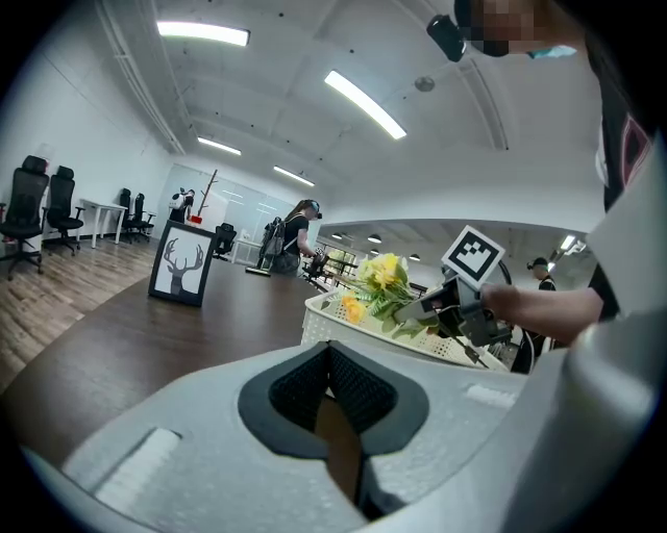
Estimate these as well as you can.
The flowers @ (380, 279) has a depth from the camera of 11.1 inches.
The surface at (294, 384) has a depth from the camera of 2.6 inches.
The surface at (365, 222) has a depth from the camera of 151.6 inches.
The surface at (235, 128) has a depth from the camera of 119.5 inches.
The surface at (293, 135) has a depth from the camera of 126.9 inches.
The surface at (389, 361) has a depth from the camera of 3.0 inches.
